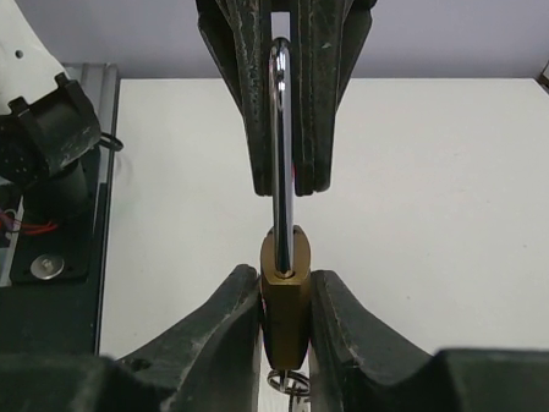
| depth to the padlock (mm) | 114 |
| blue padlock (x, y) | not in the image |
